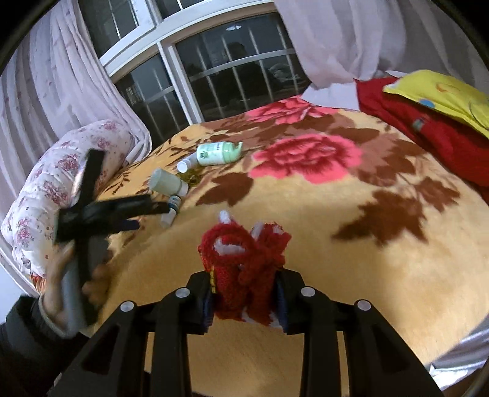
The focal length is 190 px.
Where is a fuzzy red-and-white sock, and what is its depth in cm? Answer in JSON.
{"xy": [244, 263], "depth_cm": 9.6}
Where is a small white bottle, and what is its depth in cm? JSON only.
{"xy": [186, 163], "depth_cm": 33.6}
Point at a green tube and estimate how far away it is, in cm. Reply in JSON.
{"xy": [218, 153], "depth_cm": 35.5}
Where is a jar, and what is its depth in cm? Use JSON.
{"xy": [168, 182], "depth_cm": 30.8}
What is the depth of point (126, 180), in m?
0.544
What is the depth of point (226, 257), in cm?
9.5
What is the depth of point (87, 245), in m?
0.156
